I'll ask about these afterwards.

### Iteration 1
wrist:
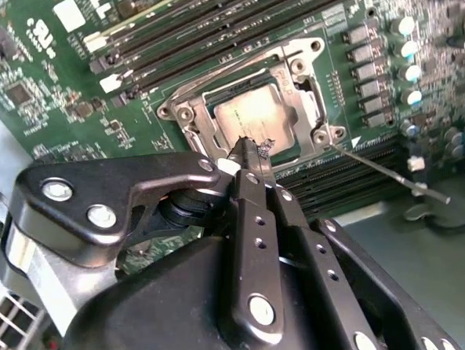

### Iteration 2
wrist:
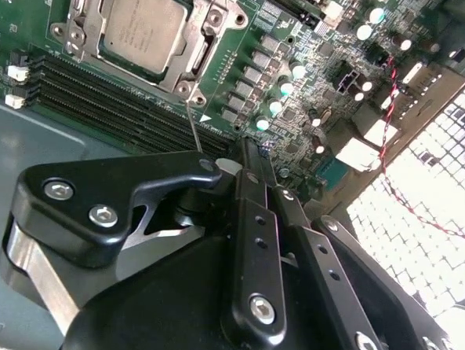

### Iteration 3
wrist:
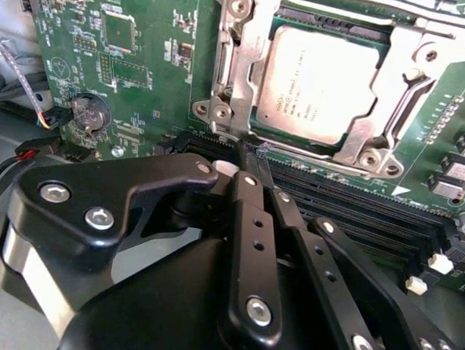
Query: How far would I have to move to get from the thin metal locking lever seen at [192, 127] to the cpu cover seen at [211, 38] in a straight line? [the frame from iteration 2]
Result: Approximately 5.9 cm.
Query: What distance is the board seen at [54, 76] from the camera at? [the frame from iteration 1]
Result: That's 17.6 cm.
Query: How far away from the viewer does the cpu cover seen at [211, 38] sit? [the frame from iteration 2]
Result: Its depth is about 18.3 cm.
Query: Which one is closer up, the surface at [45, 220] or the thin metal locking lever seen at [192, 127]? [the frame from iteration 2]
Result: The surface at [45, 220] is in front.
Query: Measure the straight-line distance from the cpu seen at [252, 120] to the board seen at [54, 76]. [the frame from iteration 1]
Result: Just about 11.7 cm.
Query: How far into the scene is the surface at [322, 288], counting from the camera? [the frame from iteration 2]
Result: I'd say 7.7 cm.
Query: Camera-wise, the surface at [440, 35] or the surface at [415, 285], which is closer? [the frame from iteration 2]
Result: The surface at [415, 285] is the nearer one.
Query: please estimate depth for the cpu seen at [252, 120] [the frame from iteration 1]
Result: Around 18.4 cm.
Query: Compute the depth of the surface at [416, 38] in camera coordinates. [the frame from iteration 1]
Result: Somewhere near 17.3 cm.
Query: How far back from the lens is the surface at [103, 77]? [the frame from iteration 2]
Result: 19.9 cm or so.
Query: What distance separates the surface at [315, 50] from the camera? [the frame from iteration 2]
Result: About 18.9 cm from the camera.
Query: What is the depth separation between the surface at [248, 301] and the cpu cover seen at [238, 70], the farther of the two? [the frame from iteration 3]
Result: The cpu cover seen at [238, 70] is 6.6 cm farther back.
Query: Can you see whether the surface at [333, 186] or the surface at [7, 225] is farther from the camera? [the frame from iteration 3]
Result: The surface at [333, 186] is farther.
